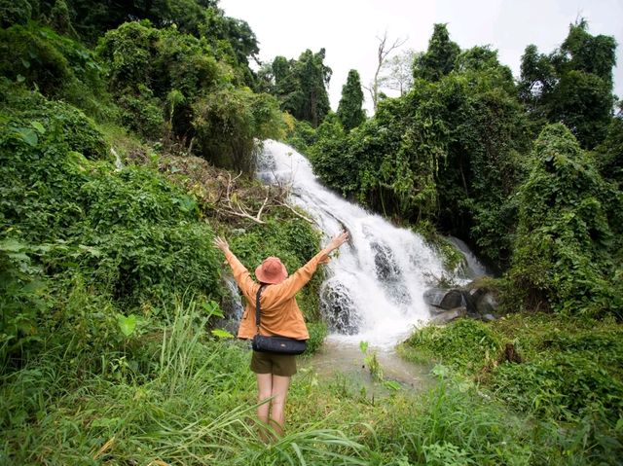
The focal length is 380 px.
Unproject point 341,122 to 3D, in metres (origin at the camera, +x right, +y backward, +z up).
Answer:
(2.24, -28.50, 8.38)

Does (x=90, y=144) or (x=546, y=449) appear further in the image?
(x=90, y=144)

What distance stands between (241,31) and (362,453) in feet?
105

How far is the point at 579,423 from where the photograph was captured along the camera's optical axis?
2.95m

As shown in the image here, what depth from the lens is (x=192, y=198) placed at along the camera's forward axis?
688 cm

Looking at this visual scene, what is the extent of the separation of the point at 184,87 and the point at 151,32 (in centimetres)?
220

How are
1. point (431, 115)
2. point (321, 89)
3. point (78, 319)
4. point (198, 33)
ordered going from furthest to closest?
1. point (321, 89)
2. point (198, 33)
3. point (431, 115)
4. point (78, 319)

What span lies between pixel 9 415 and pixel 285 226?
6.65 metres

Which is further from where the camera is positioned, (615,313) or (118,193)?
(615,313)

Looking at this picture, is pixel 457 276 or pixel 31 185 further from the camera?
pixel 457 276

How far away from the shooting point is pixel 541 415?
14.7ft

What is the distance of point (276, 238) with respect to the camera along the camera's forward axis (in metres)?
8.12

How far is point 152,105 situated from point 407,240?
8.71 metres

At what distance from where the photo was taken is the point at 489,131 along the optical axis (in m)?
14.8

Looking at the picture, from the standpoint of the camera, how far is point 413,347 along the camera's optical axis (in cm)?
707

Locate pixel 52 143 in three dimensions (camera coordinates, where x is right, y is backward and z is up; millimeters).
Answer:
(-3717, -5406, 1283)

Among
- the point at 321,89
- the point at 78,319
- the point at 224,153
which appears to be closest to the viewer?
the point at 78,319

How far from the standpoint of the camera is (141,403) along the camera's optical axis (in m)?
2.65

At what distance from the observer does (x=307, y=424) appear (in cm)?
302

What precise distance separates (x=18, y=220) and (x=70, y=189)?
87 centimetres

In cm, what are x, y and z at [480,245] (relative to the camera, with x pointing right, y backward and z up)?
(615, -1374, -46)

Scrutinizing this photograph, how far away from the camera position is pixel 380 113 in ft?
50.5

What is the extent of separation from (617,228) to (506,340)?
19.4 ft
